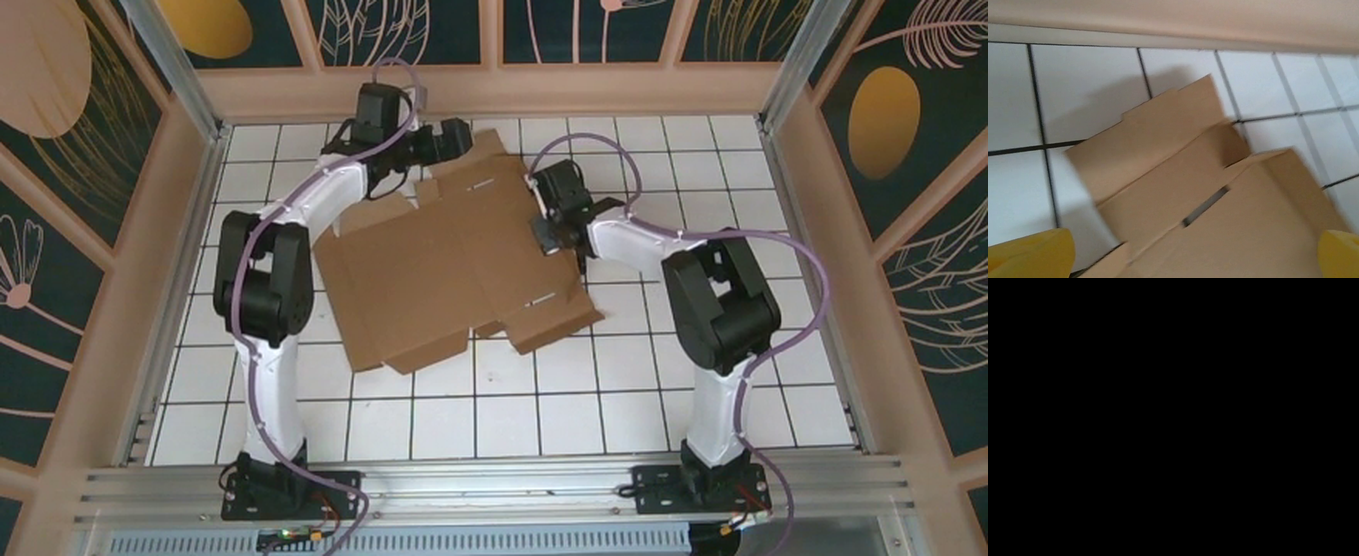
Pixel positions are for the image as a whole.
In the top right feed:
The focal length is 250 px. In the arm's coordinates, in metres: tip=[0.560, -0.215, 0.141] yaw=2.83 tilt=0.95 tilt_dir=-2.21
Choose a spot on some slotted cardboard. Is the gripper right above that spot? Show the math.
Slotted cardboard: pixel (1181, 180)
Where the gripper would land: (1128, 252)
Gap right in the picture ≈ 0.042 m
Gap up in the picture ≈ 0.064 m
Picture right, in the arm's axes = (cos(yaw), sin(yaw)) = (cos(2.83), sin(2.83)) = (-0.952, 0.307)
Picture up, in the arm's axes = (-sin(yaw), cos(yaw)) = (-0.307, -0.952)
Move = gap right × picture right + gap up × picture up = 0.042 × (-0.952, 0.307) + 0.064 × (-0.307, -0.952) = (-0.060, -0.048) m
New position = tip + move = (0.560, -0.215) + (-0.060, -0.048) = (0.500, -0.263) m
Distance to move = √((-0.060)² + (-0.048)²) = 0.077 m
Lined up (within 0.02 m)? 0.077 ≥ 0.02, so no
